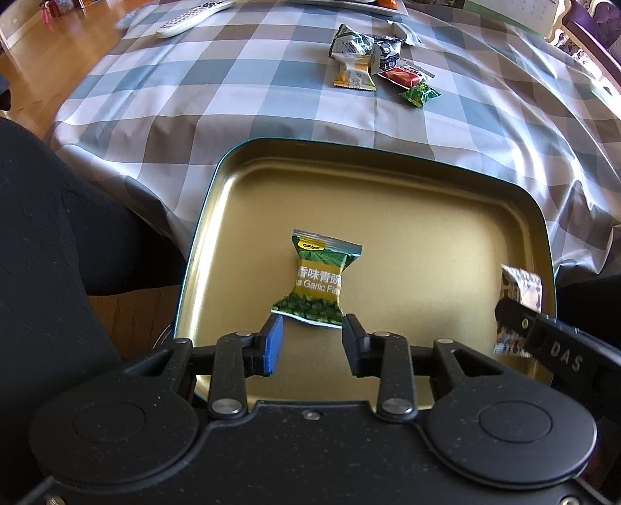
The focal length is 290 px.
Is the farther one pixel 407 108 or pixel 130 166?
pixel 407 108

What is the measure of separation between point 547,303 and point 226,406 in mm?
273

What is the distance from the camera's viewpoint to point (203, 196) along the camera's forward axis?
0.865 ft

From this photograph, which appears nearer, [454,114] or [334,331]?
[334,331]

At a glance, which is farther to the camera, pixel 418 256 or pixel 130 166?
pixel 130 166

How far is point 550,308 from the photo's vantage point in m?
0.192

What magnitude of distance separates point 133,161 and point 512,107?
542mm

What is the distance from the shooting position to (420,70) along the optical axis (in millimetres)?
331

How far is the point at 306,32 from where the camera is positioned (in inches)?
14.24

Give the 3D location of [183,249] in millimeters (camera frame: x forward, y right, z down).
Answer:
(231, -113, -3)

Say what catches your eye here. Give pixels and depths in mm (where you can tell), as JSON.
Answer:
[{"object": "gold tin tray", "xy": [388, 201], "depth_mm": 244}, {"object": "green garlic-flavour pea packet", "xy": [318, 281], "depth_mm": 193}, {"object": "white remote control", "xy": [190, 18]}]

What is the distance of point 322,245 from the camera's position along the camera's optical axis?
20.5 cm

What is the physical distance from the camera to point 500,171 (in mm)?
278

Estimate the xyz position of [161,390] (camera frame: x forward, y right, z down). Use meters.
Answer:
(0.061, -0.039, 0.035)

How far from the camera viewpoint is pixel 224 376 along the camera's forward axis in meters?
0.072

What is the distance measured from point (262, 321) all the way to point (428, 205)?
175 millimetres

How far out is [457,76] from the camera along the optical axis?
347 millimetres

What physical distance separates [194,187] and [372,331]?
0.213 meters
